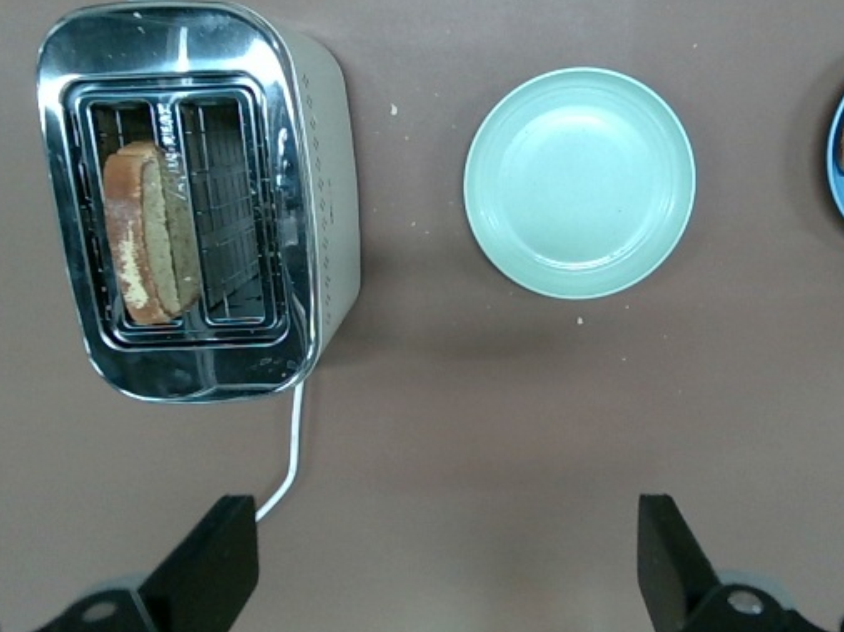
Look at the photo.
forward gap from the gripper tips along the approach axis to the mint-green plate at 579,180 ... 417 millimeters
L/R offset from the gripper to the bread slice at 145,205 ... 179 millimeters left
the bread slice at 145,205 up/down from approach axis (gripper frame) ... 77 millimeters up
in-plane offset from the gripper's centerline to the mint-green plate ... 88 millimeters right, then 99 millimeters up
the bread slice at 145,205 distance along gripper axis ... 196 millimeters
